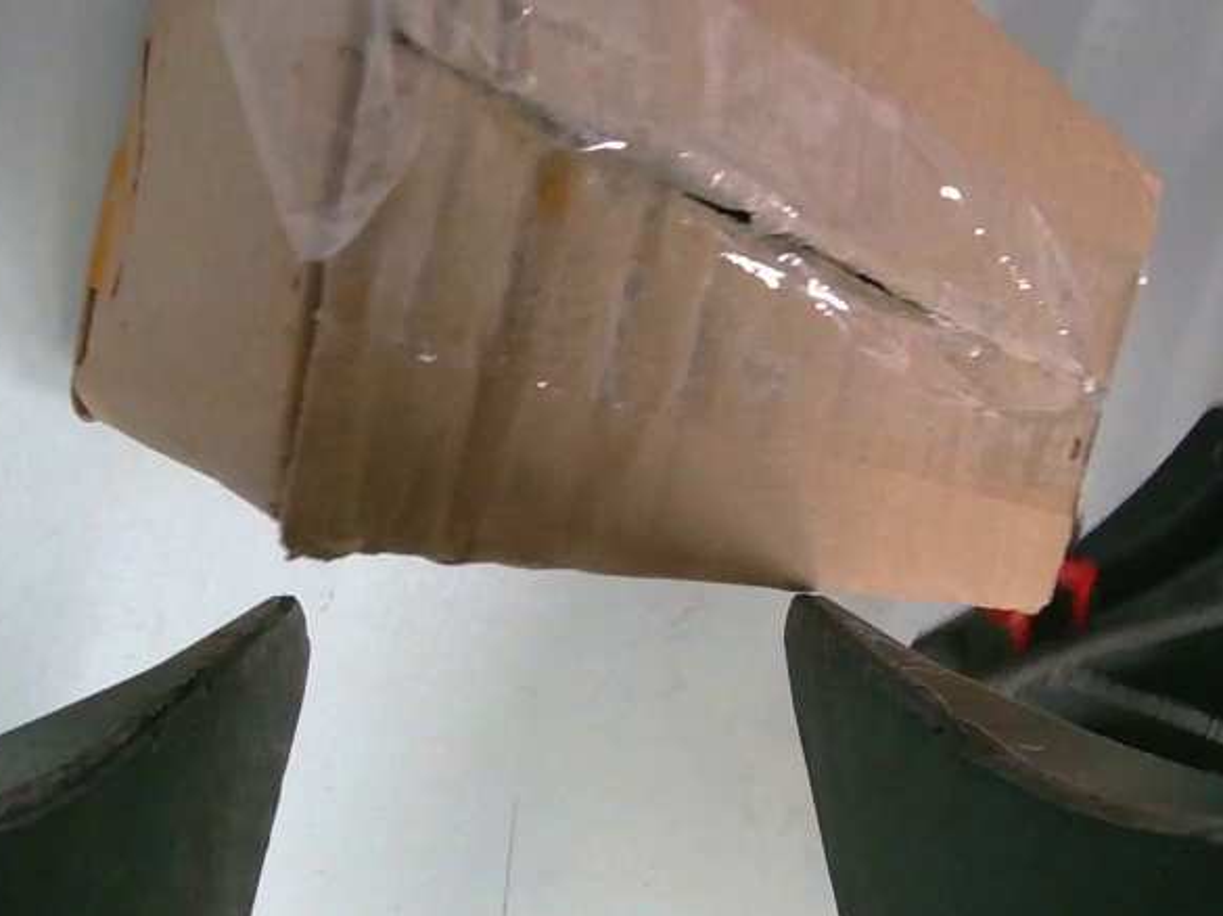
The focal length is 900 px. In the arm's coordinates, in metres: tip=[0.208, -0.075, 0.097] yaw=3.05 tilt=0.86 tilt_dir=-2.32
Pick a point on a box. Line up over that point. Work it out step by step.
Box: pixel (624, 287)
Spot straight below the gripper: (332, 504)
Error right in the image ~ -0.007 m (measured in the arm's xy plane; from this camera angle, the point appears right of the landing spot)
Error up in the image ~ 0.053 m
Image right, in the arm's axes = (cos(yaw), sin(yaw)) = (cos(3.05), sin(3.05)) = (-0.996, 0.091)
Image up, in the arm's axes = (-sin(yaw), cos(yaw)) = (-0.091, -0.996)
Move = error right * image right + error up * image up = -0.007 * (-0.996, 0.091) + 0.053 * (-0.091, -0.996) = (0.002, -0.053) m
Goal = tip + move = (0.208, -0.075) + (0.002, -0.053) = (0.210, -0.128) m
Length of the move = sqrt(0.002**2 + (-0.053)**2) = 0.053 m
Lined up before moving (within 0.02 m)? 0.053 >= 0.02, so no
